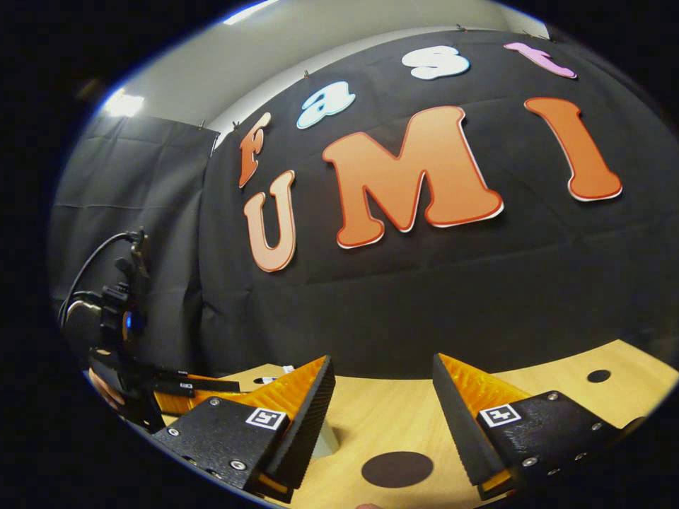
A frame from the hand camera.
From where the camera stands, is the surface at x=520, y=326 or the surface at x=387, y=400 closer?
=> That would be the surface at x=520, y=326.
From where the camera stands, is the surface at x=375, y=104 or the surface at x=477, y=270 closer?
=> That would be the surface at x=477, y=270.
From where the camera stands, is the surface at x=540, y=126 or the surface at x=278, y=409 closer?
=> That would be the surface at x=278, y=409.
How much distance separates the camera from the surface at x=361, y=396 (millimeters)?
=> Looks like 417 mm.
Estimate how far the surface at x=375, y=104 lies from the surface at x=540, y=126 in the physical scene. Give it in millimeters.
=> Roughly 419 mm.
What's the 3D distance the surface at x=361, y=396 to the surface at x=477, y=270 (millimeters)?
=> roughly 398 mm
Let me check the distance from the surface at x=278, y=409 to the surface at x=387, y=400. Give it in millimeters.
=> It comes to 417 mm.
